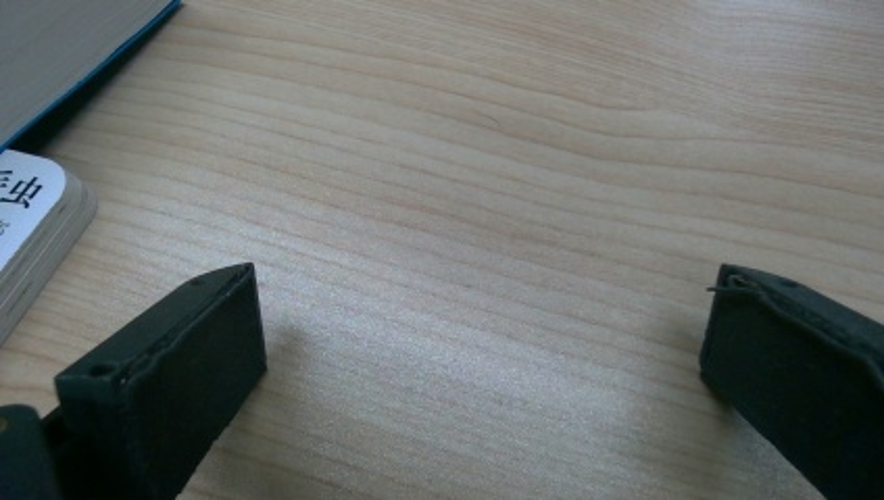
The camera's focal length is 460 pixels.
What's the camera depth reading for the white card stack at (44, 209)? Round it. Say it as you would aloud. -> ten centimetres
